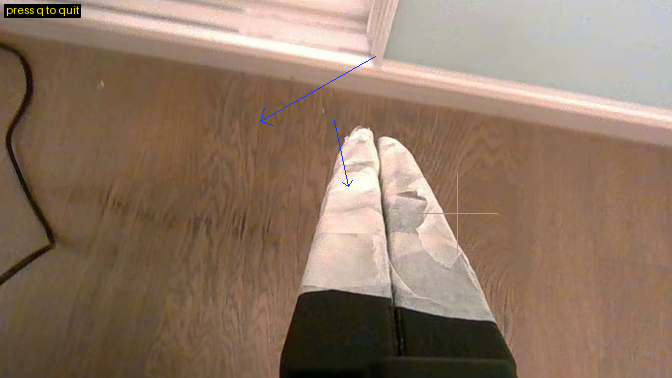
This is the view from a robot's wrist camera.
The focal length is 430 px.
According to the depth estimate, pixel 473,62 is 0.676 meters from the camera.
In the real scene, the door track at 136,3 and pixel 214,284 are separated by 0.486 meters, point to point.
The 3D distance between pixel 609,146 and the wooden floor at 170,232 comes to 0.784 meters.
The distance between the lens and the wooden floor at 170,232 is 0.691 meters.
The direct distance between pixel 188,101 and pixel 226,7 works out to 0.175 meters.
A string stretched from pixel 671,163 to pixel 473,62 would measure 0.444 meters.
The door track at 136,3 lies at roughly 0.718 meters from the camera.
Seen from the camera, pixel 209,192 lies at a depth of 0.712 meters.
